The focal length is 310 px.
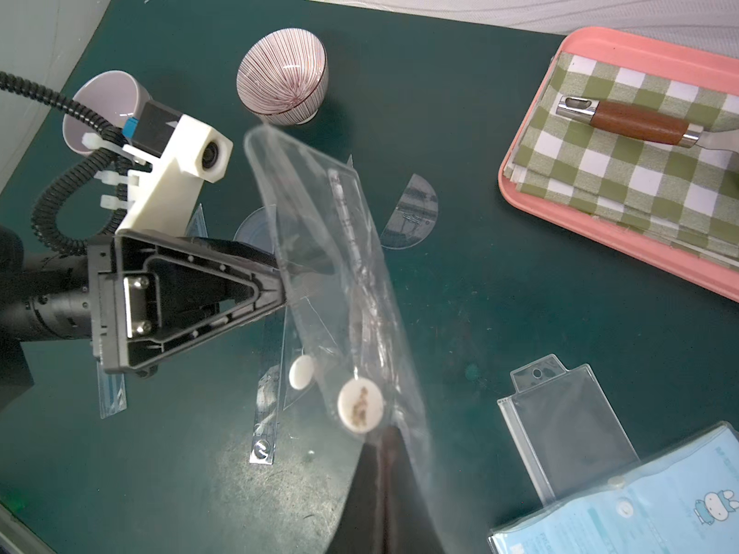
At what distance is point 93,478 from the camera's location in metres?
0.369

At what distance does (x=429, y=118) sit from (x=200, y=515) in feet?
1.582

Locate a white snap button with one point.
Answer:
(359, 406)

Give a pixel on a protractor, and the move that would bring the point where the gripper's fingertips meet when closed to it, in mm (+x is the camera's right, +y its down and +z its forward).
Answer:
[409,215], offset (44, -115, 258)

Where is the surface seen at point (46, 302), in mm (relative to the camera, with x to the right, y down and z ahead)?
(-192, 14, 193)

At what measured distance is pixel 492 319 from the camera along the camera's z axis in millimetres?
310

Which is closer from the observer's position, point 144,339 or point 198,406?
point 144,339

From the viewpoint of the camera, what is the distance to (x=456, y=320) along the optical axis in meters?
0.318

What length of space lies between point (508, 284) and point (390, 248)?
0.128m

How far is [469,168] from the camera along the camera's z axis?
351 millimetres

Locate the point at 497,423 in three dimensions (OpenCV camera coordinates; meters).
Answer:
(0.120, 0.127, 0.289)

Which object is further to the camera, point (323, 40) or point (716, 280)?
point (323, 40)

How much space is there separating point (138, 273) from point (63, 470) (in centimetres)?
37.4

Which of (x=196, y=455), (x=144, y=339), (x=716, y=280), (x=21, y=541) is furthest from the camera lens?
(x=21, y=541)

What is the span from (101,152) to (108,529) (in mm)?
387

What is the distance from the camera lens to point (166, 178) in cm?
17.5

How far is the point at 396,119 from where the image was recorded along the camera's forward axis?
38.7cm

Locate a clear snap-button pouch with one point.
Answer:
[337,268]

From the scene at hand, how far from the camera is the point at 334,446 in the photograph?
31.7 centimetres

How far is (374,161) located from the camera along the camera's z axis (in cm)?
38.0
